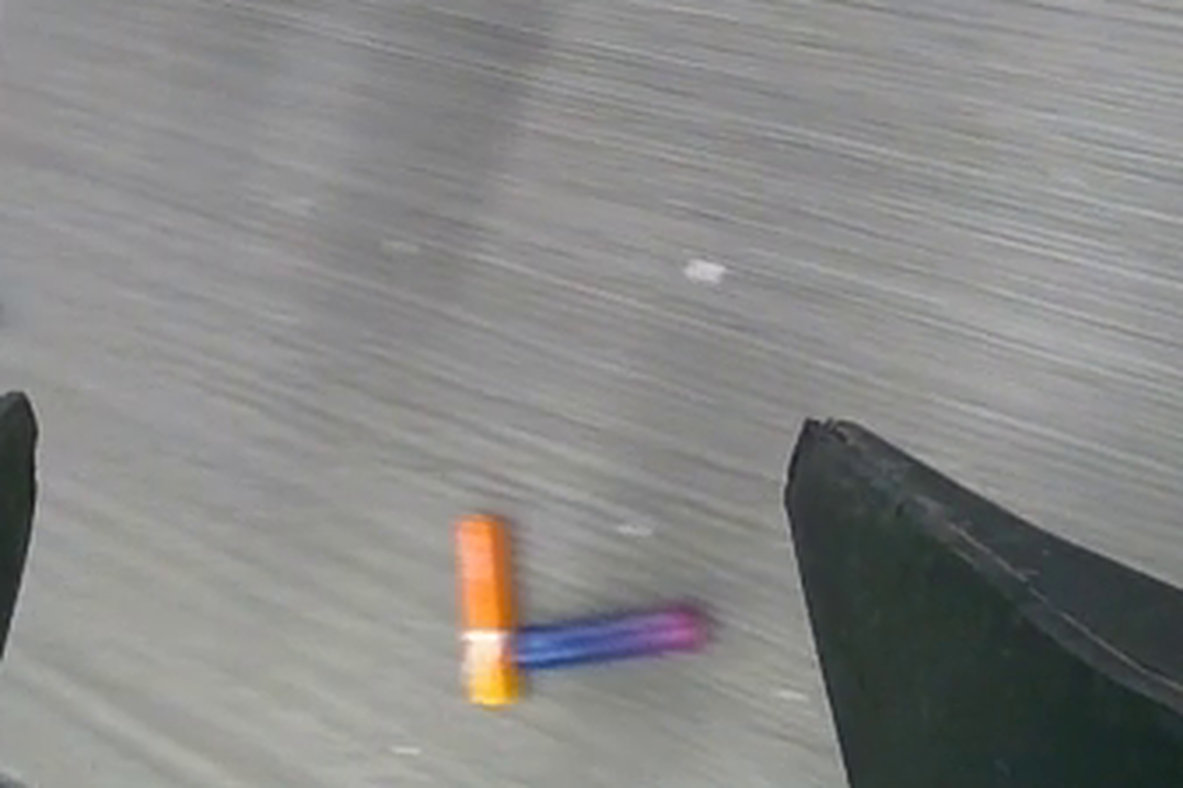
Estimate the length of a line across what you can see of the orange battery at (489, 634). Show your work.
Real span ≈ 4.3 cm
Opposite edges: (483, 515), (493, 704)
Span in pixels = √((493 − 483)² + (704 − 515)²) = 189 px
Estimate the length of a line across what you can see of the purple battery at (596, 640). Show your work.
Real span ≈ 4.4 cm
Opposite edges: (515, 651), (705, 626)
Span in pixels = √((705 − 515)² + (651 − 626)²) = 192 px
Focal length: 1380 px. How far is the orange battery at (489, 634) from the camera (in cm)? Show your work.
Depth = focal length × real span ÷ span in pixels = 1380 × 4.3 ÷ 189 = 31.4 cm
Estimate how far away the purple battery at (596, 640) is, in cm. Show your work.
Depth = focal length × real span ÷ span in pixels = 1380 × 4.4 ÷ 192 = 31.6 cm
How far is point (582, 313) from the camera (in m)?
0.33
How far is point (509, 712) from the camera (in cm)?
31.9
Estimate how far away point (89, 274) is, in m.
0.39
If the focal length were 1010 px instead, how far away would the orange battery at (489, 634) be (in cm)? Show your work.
Depth = focal length × real span ÷ span in pixels = 1010 × 4.3 ÷ 189 = 23.0 cm
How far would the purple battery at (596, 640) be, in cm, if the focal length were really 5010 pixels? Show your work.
Depth = focal length × real span ÷ span in pixels = 5010 × 4.4 ÷ 192 = 114.8 cm
